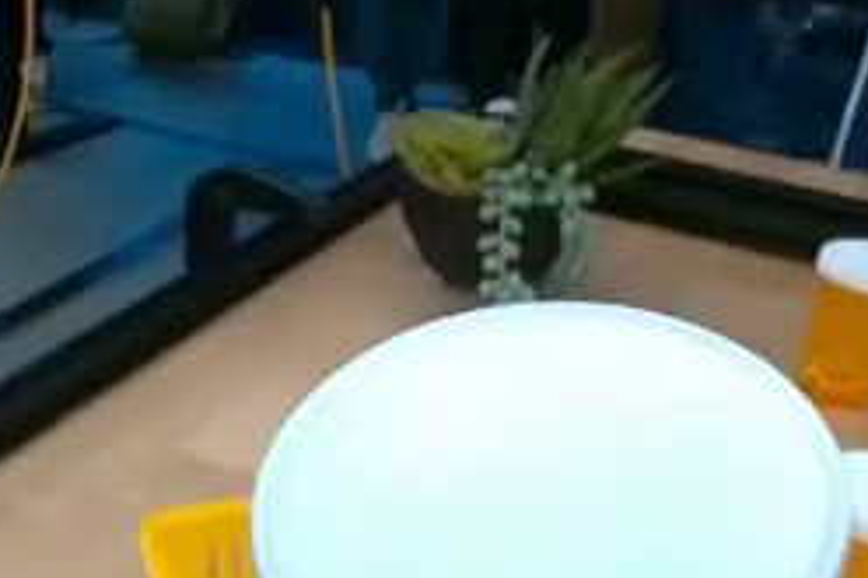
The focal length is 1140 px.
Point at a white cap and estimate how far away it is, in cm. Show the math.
Pixel: (551, 506)
Opposite edges: (257, 548), (845, 548)
Span in the image = 845 − 257 = 588 px
True span ≈ 4.1 cm
Depth = focal length × true span / span in the image = 1140 × 4.1 / 588 = 7.9 cm
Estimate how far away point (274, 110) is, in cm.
342.2
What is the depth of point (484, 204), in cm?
55.3
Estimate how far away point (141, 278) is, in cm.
250.6
